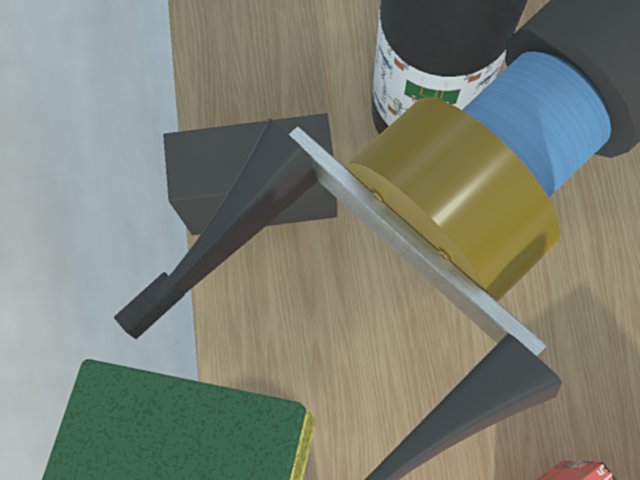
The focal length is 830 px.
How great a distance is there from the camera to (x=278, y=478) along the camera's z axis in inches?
10.75

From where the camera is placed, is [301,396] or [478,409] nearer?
[478,409]

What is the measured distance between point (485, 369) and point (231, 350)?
1.276 feet

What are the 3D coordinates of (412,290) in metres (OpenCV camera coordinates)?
(0.072, 0.040, 0.649)

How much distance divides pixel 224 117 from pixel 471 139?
433mm

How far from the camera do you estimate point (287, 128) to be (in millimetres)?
582

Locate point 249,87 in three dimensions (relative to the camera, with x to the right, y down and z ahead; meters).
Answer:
(-0.059, -0.128, 0.694)

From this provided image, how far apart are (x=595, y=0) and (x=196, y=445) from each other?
213mm

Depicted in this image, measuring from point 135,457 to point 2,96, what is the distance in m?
0.327

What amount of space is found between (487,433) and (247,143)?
27.9 centimetres

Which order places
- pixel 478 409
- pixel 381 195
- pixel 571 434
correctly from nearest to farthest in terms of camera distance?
pixel 478 409, pixel 381 195, pixel 571 434

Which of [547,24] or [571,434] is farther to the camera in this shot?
[571,434]

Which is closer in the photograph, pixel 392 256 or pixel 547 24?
pixel 547 24

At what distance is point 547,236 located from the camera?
293 mm

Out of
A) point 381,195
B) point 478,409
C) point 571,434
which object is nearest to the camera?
point 478,409

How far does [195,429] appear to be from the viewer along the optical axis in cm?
28.4

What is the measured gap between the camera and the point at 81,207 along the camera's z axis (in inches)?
26.74

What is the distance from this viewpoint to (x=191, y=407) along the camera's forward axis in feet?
0.944

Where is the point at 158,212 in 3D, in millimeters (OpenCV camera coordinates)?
(-198, -34, 1014)

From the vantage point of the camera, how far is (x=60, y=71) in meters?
0.666

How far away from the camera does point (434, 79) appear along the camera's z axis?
0.530 meters

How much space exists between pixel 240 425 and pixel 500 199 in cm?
11.7

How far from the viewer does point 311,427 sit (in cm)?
29.6
